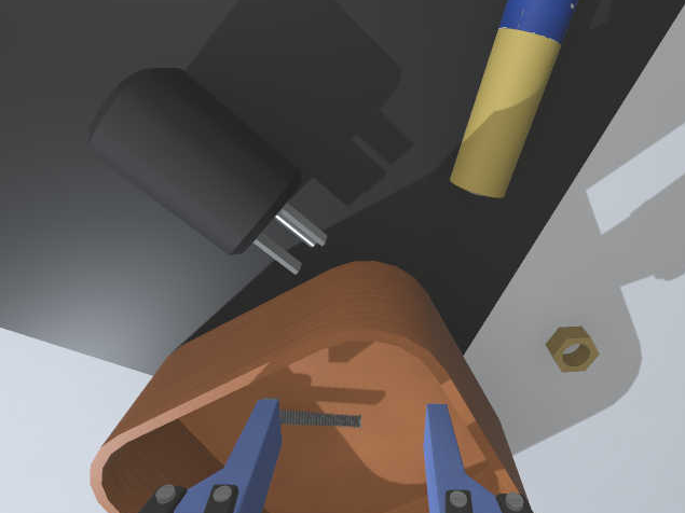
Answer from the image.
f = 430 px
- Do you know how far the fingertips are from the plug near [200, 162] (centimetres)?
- roughly 10.3 centimetres
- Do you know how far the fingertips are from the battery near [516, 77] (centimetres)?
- roughly 12.6 centimetres
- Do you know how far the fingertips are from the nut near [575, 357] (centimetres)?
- roughly 9.4 centimetres
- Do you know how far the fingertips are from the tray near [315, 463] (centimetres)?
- roughly 5.6 centimetres
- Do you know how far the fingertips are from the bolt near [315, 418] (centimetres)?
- roughly 2.5 centimetres
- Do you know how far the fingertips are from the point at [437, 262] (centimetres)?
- roughly 6.7 centimetres
